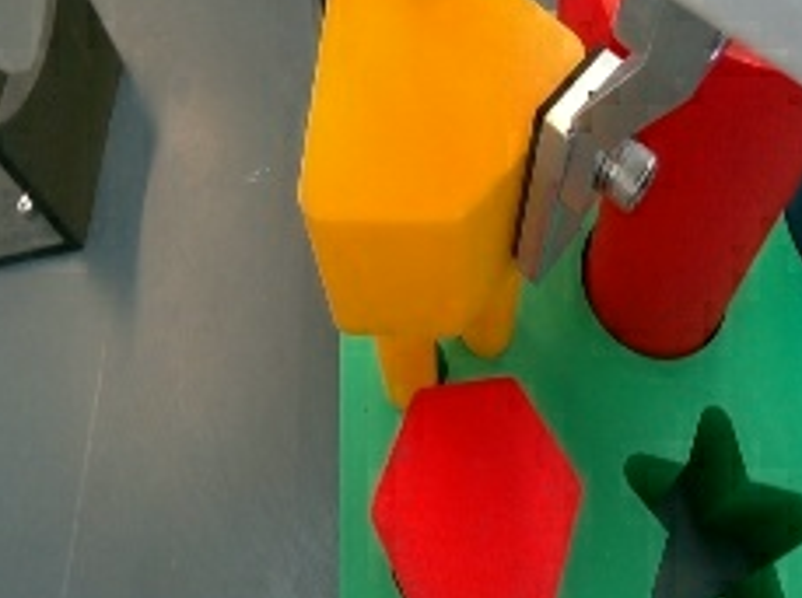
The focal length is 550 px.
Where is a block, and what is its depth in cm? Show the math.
Location: (474, 512)
Edges: (374, 498), (568, 546)
Apparent size = √((568 - 374)² + (546 - 498)²) = 200 px
Real size ≈ 4.6 cm
Distance from the camera = focal length · real size / apparent size = 550 · 4.6 / 200 = 12.7 cm
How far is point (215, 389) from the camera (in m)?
0.260
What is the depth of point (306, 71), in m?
0.347
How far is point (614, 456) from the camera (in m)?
0.179
